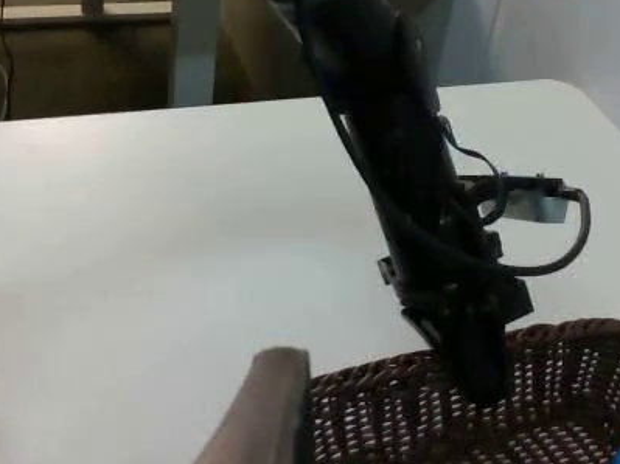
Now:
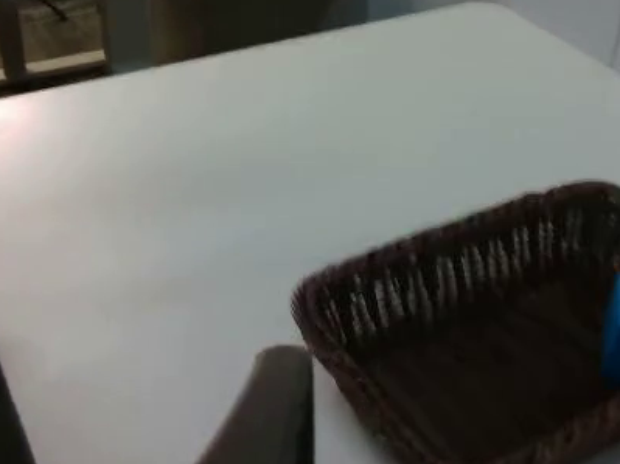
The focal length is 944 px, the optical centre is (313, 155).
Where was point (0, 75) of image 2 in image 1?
[78, 11]
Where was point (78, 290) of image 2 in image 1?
[72, 369]
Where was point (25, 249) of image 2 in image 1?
[30, 307]
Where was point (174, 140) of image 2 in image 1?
[206, 199]
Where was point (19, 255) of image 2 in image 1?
[23, 314]
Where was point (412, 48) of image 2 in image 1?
[474, 125]
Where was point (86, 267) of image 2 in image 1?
[85, 341]
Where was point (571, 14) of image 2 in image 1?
out of view
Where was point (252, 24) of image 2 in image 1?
hidden
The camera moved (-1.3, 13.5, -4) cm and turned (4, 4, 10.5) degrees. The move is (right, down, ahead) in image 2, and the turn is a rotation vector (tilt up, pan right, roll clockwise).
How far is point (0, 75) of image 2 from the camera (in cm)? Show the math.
Same point in image 1: (78, 11)
Lens distortion: small
Corrected for the turn = (78, 11) rotated by (-4, -4, -10.5) degrees = (-8, 127)
Shift in y = 127 − 75 = 52 px
Pixels from centre = 127 − 155 = -28 px
Depth = (focal length × move down − pixels from centre × move ahead) / shift = (944 × 13.5 − (-28) × (-4)) / 52 = (12744 − 112) / 52 = 12632 / 52 = 242.9 cm
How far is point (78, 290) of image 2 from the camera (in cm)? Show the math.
Same point in image 1: (72, 369)
Lens distortion: small
Corrected for the turn = (72, 369) rotated by (-4, -4, -10.5) degrees = (46, 493)
Shift in y = 493 − 290 = 203 px
Pixels from centre = 493 − 155 = 338 px
Depth = (focal length × move down − pixels from centre × move ahead) / shift = (944 × 13.5 − 338 × (-4)) / 203 = (12744 − (-1352)) / 203 = 14096 / 203 = 69.4 cm
